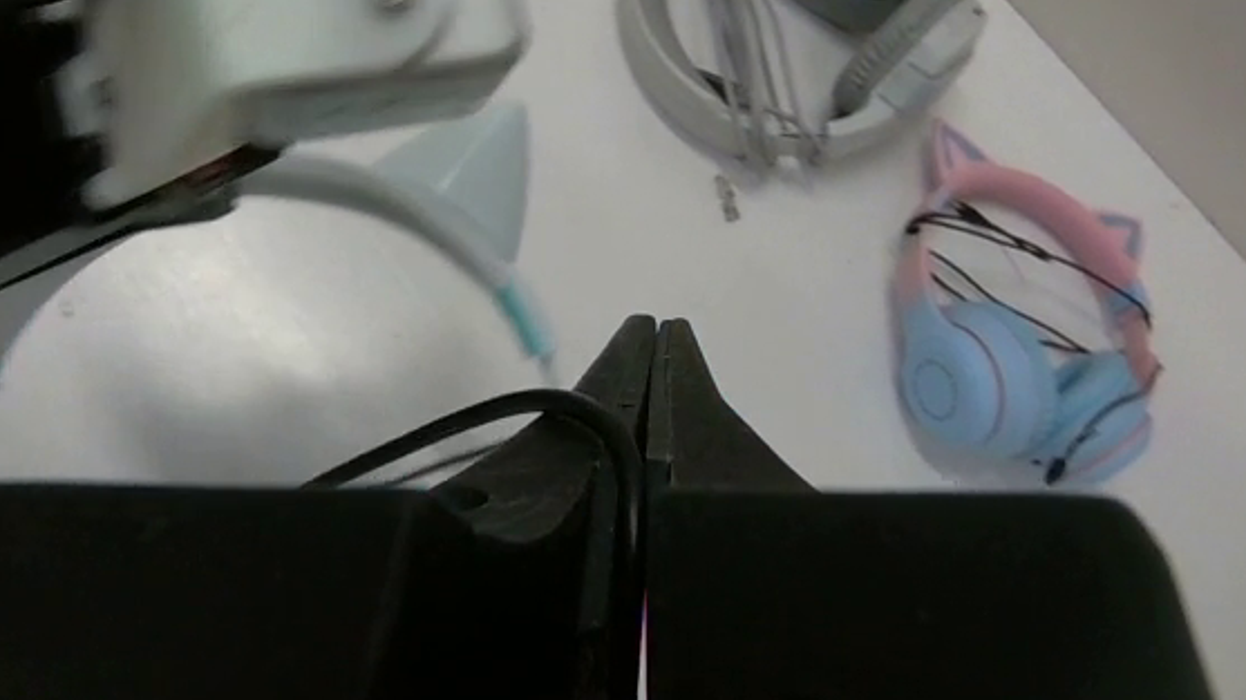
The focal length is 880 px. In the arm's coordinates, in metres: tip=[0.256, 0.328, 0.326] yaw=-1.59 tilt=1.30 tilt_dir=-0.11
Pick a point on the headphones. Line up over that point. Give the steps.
Headphones: at (980, 385)
Spot straight below the gripper: (475, 512)
Error right in the image ≈ 0.246 m
Error up in the image ≈ 0.067 m
Image right, in the arm's axes = (cos(yaw), sin(yaw)) = (cos(-1.59), sin(-1.59)) = (-0.019, -1.000)
Image up, in the arm's axes = (-sin(yaw), cos(yaw)) = (1.000, -0.019)
Move = error right × image right + error up × image up = 0.246 × (-0.019, -1.000) + 0.067 × (1.000, -0.019) = (0.062, -0.247) m
New position = tip + move = (0.256, 0.328) + (0.062, -0.247) = (0.318, 0.081) m
Distance to move = √(0.062² + (-0.247)²) = 0.255 m
Lined up before the move (within 0.02 m)? 0.255 ≥ 0.02, so no
